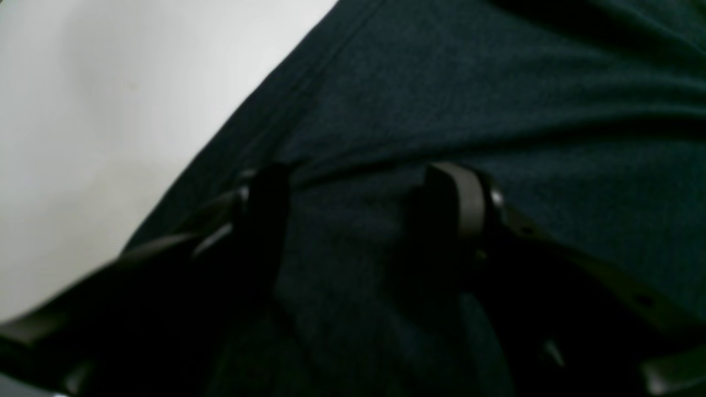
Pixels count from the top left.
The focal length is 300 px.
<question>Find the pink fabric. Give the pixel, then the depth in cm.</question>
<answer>I don't see any pink fabric in this image.</answer>
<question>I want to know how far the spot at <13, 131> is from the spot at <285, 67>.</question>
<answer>10.8 centimeters</answer>
